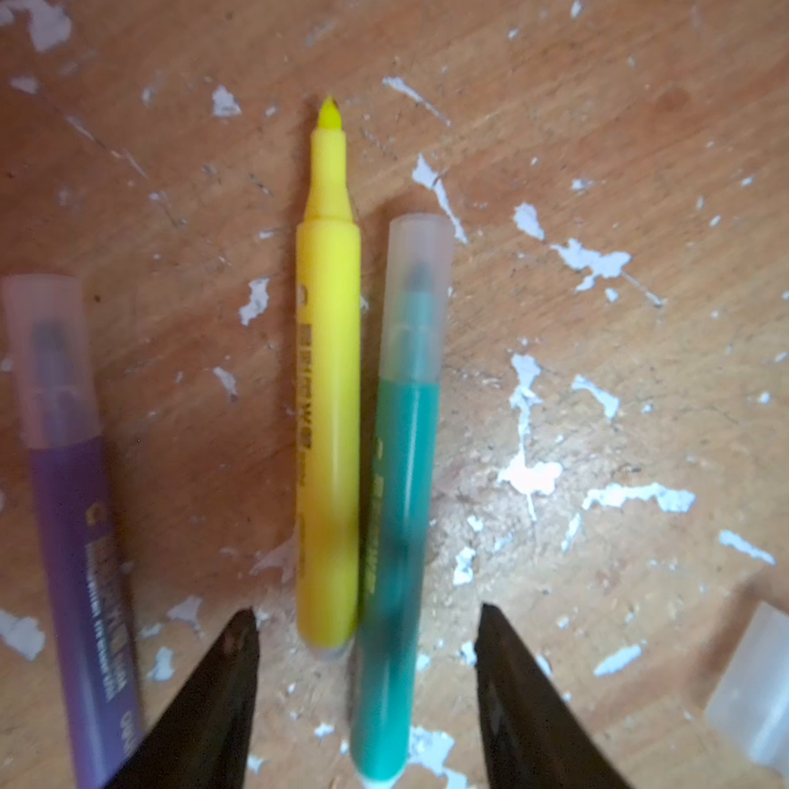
(1) State whether the purple pen at <43, 302> appears left or right of the gripper. Tell me briefly.
Solution: The purple pen at <43, 302> lies to the gripper's left.
(2) How much up-down offset separates the purple pen at <43, 302> from the TCP's approach line in the tool frame? Use cm. Use a full sentence.
Solution: According to the wrist camera, the purple pen at <43, 302> sits relative to the claw's center line at 5.8 cm up.
(3) Are my finger tips less than 2 cm off from the green pen at <389, 724>? Return a boolean.
Solution: False
